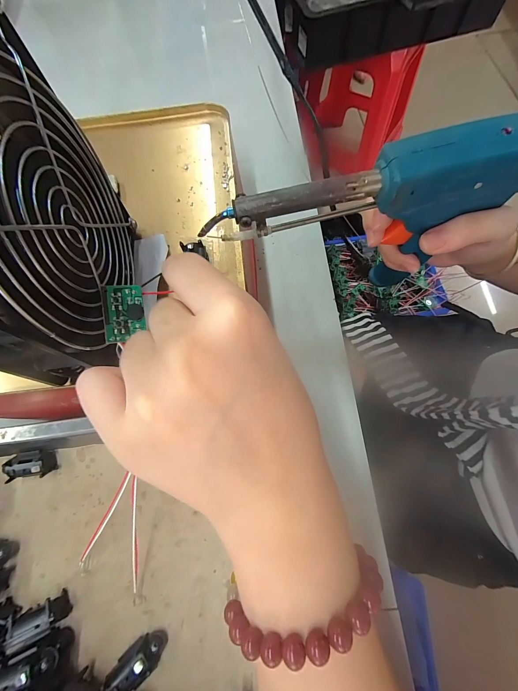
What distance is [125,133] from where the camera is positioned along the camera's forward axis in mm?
237

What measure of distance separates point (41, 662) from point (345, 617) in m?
0.18

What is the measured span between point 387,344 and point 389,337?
0.01 metres

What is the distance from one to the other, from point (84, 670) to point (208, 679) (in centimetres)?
7.5

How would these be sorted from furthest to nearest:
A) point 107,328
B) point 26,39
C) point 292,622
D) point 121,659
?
point 26,39 > point 121,659 > point 107,328 > point 292,622

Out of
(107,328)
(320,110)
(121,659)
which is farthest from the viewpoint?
(320,110)

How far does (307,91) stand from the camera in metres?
1.17

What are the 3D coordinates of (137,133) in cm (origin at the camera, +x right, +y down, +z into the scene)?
(-10.6, -18.4, 23.7)

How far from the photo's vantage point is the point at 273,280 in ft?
0.81

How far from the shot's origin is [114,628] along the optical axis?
173mm

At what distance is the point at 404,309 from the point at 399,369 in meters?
0.08

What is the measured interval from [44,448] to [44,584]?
0.284ft

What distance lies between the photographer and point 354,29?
0.73 m

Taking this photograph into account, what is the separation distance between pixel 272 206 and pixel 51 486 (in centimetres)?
24.8

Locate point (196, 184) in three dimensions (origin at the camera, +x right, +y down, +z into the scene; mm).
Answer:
(-48, -125, 212)

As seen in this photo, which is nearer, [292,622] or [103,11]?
[292,622]

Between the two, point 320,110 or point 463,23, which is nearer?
point 463,23

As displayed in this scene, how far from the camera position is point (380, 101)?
3.287 ft

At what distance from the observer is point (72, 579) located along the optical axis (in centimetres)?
18.2

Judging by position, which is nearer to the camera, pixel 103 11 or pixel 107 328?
pixel 107 328

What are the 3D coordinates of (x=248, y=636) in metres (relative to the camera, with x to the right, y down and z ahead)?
(-0.004, 0.103, 0.097)

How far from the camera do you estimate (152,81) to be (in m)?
0.39

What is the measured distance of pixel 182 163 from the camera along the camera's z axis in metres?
0.22
